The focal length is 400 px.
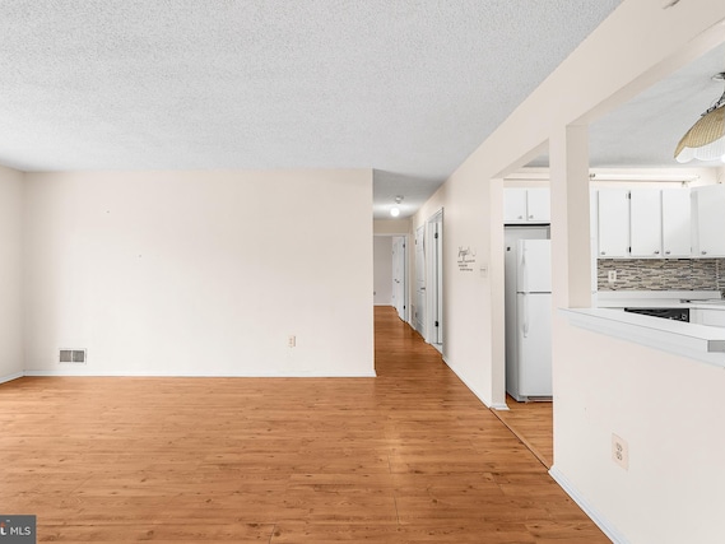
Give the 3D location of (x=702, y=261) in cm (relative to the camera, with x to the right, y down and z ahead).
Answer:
(371, -11, 447)

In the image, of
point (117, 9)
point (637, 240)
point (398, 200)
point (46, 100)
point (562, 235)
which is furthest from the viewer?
point (398, 200)

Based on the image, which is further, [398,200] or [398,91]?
[398,200]

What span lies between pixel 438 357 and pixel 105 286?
441cm

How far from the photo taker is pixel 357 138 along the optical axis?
3.60 metres

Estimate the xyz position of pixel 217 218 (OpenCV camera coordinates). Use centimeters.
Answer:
(-172, -63, 472)

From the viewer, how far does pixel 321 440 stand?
9.72ft

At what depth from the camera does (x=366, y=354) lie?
15.6ft

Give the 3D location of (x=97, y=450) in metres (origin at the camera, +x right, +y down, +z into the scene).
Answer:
(-1.84, 1.24, 2.77)

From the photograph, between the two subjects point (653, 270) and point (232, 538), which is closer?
point (232, 538)

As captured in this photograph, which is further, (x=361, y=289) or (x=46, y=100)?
(x=361, y=289)

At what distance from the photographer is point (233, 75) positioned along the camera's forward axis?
2.43 meters

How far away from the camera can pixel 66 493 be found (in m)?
2.22

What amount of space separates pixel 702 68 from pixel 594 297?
2174 mm

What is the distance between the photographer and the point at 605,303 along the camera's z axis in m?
4.08

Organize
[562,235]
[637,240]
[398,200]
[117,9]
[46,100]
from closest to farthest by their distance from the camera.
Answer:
[117,9], [562,235], [46,100], [637,240], [398,200]

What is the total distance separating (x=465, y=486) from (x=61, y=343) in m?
4.80

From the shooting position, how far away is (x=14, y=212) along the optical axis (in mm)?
4626

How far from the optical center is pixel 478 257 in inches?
158

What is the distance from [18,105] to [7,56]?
2.70 feet

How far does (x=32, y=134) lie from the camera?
135 inches

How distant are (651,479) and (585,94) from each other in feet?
5.92

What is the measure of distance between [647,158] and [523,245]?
1802 mm
